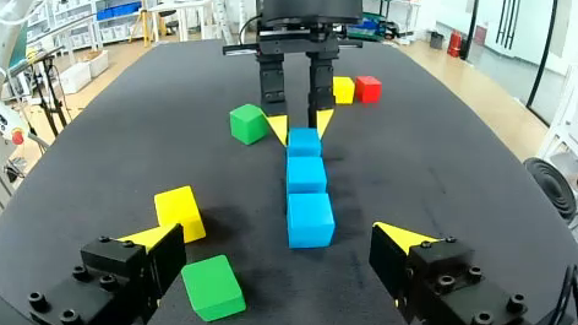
Input: Is the pixel column number of the yellow cube @ (176,209) lower than that of the image's centre column?
Output: yes
Input: Which side of the yellow cube @ (176,209) needs a block so the red cube @ (367,86) can't slide sideways into it, left or right, from the camera's view?
Output: right
Input: Would a hand coming straight in from the left edge of the frame pass the green cube @ (212,286)'s horizontal position before reaching the red cube @ (367,86)'s?
Output: yes
